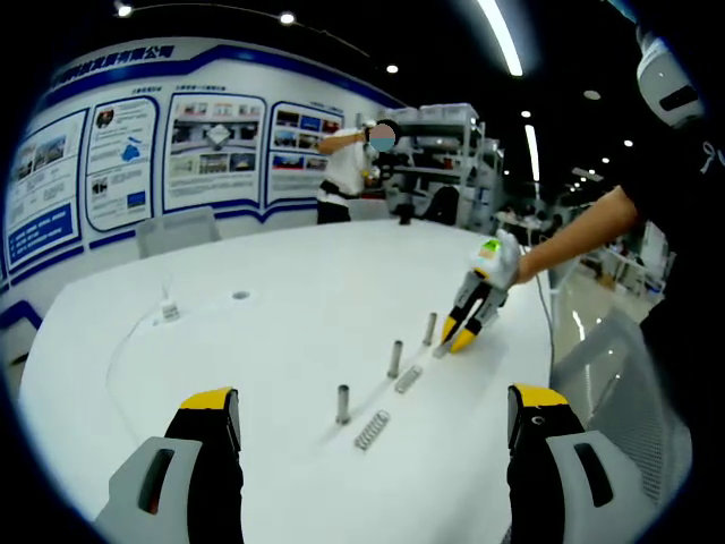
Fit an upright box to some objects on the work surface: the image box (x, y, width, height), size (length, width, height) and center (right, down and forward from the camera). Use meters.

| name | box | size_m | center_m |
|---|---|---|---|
| metal cylinder | [335, 384, 15, 41] | [0.009, 0.009, 0.057] | [-0.021, 0.142, 0.223] |

